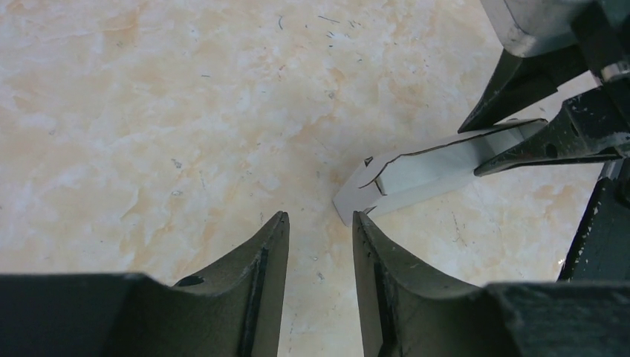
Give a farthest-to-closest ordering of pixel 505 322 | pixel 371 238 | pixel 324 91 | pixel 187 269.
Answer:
pixel 324 91
pixel 187 269
pixel 371 238
pixel 505 322

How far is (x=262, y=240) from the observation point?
107mm

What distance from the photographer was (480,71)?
36.7 cm

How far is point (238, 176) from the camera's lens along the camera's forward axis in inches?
10.39

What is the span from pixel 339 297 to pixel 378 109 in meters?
0.180

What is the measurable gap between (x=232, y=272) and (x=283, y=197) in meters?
0.184

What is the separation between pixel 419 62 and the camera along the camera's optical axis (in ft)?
1.161

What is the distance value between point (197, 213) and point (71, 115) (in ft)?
0.437

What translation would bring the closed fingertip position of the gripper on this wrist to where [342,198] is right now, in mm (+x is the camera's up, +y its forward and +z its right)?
(4, 98, 17)

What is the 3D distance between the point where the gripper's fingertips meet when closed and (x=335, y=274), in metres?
0.114

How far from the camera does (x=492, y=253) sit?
28.0 cm

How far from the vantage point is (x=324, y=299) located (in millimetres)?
240

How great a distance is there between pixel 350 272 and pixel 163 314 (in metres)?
0.222

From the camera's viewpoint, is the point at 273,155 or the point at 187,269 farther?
the point at 273,155

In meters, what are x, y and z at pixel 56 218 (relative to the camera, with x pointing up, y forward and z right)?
(-0.028, 0.227, -0.188)

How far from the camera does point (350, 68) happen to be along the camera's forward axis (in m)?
0.331

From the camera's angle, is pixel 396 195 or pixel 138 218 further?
pixel 138 218

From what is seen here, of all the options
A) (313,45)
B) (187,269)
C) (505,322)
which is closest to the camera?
(505,322)

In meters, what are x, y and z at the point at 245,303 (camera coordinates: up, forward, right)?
(-0.026, 0.068, -0.016)

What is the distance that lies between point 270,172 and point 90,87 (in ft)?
0.557

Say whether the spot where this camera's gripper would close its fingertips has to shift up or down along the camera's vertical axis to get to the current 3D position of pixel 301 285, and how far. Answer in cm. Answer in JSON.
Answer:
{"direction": "down", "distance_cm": 6.1}

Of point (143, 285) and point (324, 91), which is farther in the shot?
point (324, 91)

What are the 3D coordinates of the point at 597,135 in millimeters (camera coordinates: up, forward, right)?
(15, 114, 100)

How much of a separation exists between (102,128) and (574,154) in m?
0.313

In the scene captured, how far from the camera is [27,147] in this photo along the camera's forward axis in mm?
242

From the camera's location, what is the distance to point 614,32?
0.075 metres

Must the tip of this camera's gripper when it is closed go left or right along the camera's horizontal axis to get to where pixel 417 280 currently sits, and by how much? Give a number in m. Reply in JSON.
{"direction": "right", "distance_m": 0.022}
